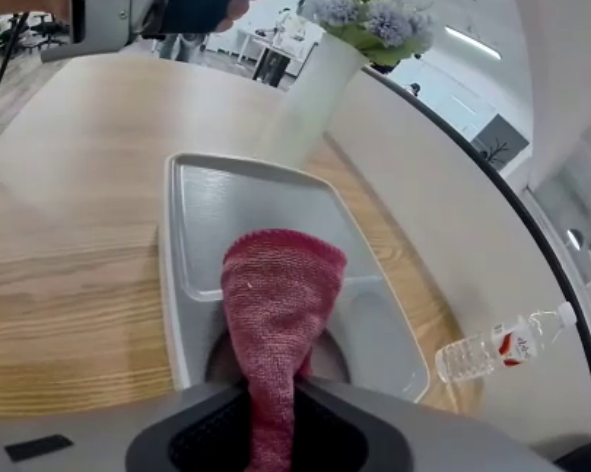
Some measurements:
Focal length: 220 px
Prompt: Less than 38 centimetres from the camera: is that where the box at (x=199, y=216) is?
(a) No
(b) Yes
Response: (b)

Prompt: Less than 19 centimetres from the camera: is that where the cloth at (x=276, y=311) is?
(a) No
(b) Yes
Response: (b)

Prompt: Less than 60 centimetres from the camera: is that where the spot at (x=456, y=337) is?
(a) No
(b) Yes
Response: (b)

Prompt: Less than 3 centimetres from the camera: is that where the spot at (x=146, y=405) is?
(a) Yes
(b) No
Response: (b)

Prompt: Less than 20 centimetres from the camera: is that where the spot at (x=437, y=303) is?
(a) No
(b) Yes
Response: (a)

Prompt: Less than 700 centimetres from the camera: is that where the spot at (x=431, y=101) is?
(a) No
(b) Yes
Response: (b)

